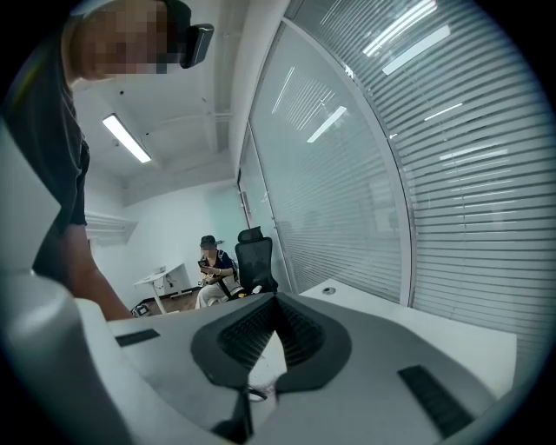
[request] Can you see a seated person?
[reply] yes
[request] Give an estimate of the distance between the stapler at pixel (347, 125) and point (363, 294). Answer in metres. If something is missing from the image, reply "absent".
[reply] absent
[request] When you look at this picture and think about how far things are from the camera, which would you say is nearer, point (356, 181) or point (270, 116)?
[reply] point (356, 181)
